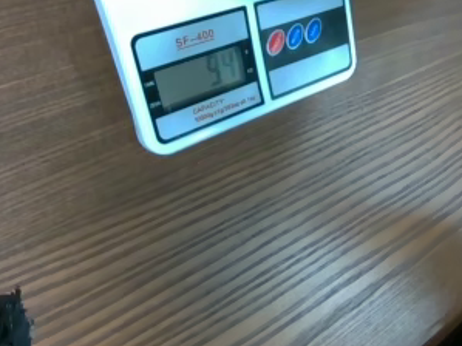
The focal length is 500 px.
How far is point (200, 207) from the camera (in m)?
0.285
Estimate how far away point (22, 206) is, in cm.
23.1
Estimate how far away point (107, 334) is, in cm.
25.9
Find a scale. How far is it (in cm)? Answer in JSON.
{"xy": [232, 45], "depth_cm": 26.7}
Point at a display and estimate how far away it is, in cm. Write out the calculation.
Pixel: (207, 74)
Edges: (195, 58), (208, 95)
Size in pixels = sqrt((208 - 195)^2 + (95 - 58)^2) = 39 px
Actual size ≈ 2.0 cm
Distance = focal length * actual size / size in pixels = 500 * 2.0 / 39 = 25.6 cm
